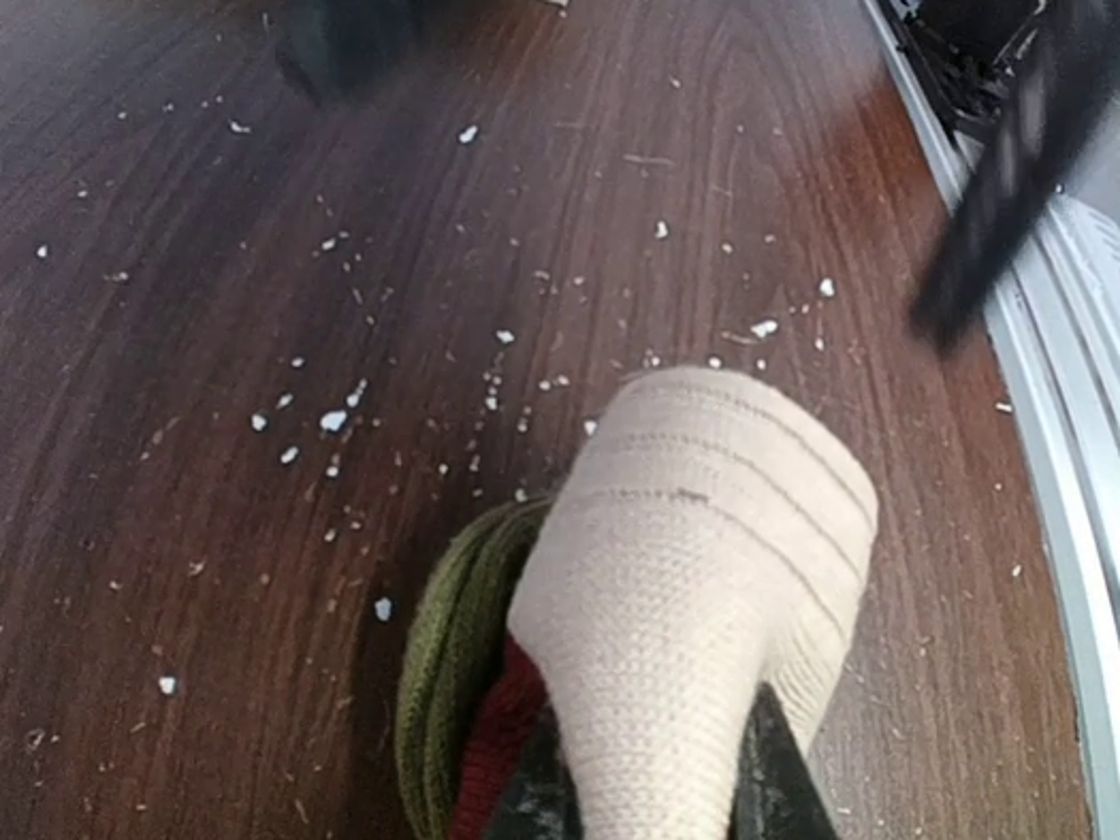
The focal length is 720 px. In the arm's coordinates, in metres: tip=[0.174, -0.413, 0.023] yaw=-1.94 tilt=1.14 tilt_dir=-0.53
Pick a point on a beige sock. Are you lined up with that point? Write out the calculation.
Beige sock: pixel (698, 563)
Spot straight below the gripper: (659, 715)
Offset right in the image ≈ -0.003 m
Offset up in the image ≈ 0.014 m
Image right, in the arm's axes = (cos(yaw), sin(yaw)) = (cos(-1.94), sin(-1.94)) = (-0.361, -0.933)
Image up, in the arm's axes = (-sin(yaw), cos(yaw)) = (0.933, -0.361)
Move = offset right × image right + offset up × image up = -0.003 × (-0.361, -0.933) + 0.014 × (0.933, -0.361) = (0.014, -0.002) m
Goal = tip + move = (0.174, -0.413) + (0.014, -0.002) = (0.188, -0.415) m
Distance to move = √(0.014² + (-0.002)²) = 0.014 m
Lined up (within 0.02 m)? 0.014 < 0.02, so yes
